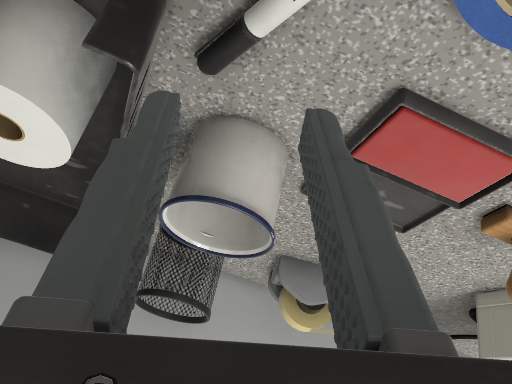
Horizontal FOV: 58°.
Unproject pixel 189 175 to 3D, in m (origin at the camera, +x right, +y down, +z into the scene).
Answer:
(-0.047, -0.012, 0.325)

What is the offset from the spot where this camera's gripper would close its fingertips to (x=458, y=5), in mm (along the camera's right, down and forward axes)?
(99, -61, 46)

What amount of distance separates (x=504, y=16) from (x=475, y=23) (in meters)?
0.012

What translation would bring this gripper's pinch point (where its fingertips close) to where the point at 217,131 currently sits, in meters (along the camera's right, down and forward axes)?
(-0.023, -0.019, 0.174)

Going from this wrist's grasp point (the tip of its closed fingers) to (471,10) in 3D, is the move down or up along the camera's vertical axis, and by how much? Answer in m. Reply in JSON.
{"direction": "up", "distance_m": 0.059}

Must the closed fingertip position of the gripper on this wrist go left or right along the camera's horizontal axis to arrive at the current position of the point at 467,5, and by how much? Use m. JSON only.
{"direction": "right", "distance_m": 0.103}

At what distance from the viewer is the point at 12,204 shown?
1.675ft

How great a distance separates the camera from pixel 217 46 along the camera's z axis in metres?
0.275

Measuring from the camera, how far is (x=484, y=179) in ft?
1.083

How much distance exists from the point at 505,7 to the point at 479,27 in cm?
1.4

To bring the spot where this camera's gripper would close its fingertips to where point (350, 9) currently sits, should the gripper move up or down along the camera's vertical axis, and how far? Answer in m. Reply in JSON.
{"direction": "up", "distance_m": 0.076}

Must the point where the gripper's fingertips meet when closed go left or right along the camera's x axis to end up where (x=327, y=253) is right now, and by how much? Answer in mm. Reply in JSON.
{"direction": "right", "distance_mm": 23}

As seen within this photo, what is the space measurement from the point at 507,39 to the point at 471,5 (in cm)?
2.8

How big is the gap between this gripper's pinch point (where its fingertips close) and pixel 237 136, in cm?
17.0

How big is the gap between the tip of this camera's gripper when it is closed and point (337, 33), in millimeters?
133

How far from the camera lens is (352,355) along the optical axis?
0.064 m

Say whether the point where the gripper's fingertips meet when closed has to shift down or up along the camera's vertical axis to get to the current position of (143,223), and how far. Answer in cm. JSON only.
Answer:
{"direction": "down", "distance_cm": 3.3}

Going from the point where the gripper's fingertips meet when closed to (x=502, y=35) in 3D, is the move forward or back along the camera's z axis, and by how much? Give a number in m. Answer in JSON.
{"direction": "forward", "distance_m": 0.055}

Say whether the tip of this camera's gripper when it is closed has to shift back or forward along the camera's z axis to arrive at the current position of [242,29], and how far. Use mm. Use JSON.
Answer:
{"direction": "forward", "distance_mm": 94}

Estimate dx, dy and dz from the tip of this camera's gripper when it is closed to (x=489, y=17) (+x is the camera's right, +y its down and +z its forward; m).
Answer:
(0.115, -0.056, 0.048)
